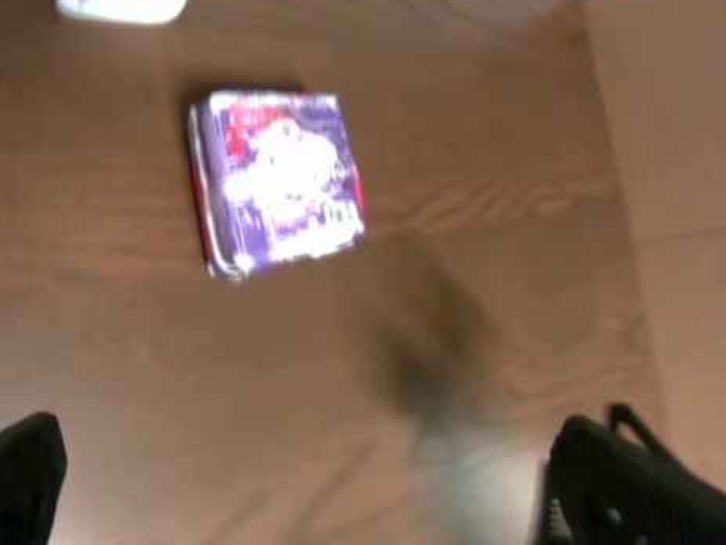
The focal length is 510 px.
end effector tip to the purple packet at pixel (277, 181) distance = 27.7cm
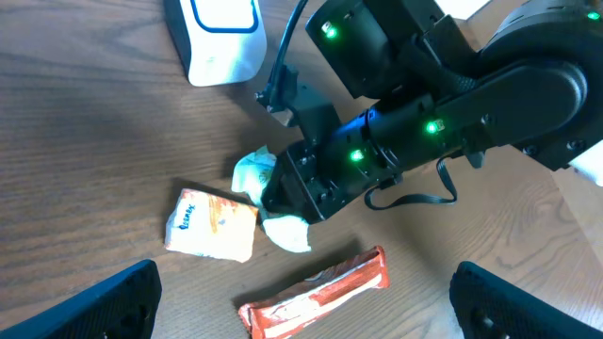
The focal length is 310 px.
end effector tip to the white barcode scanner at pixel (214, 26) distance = 29.2cm
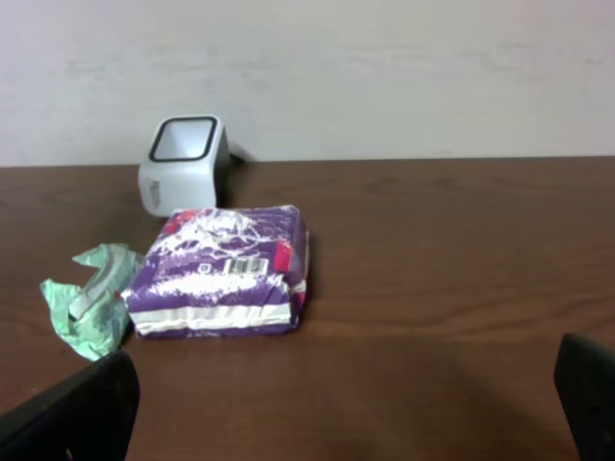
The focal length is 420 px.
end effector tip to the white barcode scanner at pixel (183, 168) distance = 42.4cm
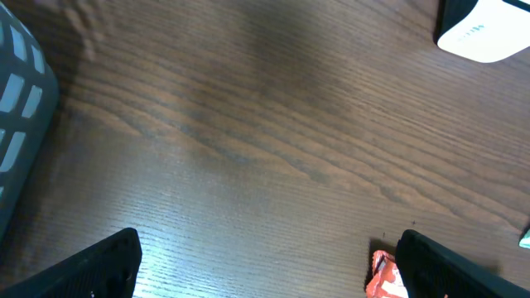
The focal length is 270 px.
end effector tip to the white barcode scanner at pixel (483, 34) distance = 32.9cm
